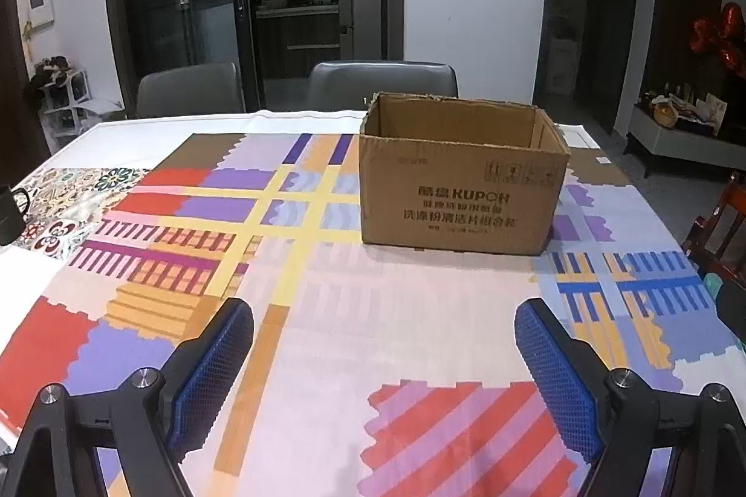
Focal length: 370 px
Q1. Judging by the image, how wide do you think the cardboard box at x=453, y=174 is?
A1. 22.7 centimeters

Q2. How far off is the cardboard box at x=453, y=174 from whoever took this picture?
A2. 39.4 centimeters

